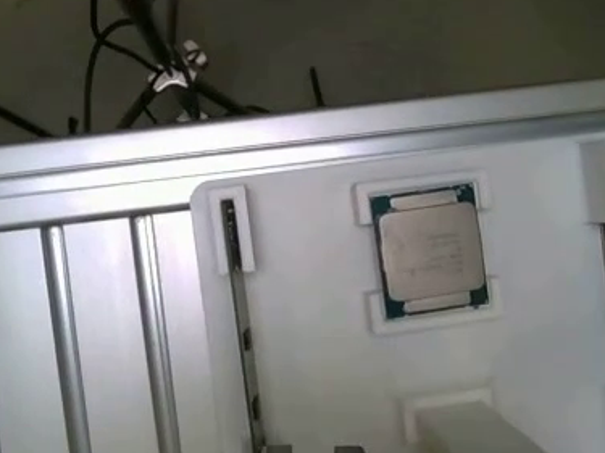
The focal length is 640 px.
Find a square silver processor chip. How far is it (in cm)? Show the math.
Pixel: (433, 260)
Opposite edges: (425, 207), (439, 306)
Size in the image = √((439 − 425)² + (306 − 207)²) = 100 px
Real size ≈ 4.2 cm
Depth = focal length × real size / size in the image = 640 × 4.2 / 100 = 26.9 cm
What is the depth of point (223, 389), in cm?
28.1
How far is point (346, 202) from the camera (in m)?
0.279
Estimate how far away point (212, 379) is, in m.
0.281
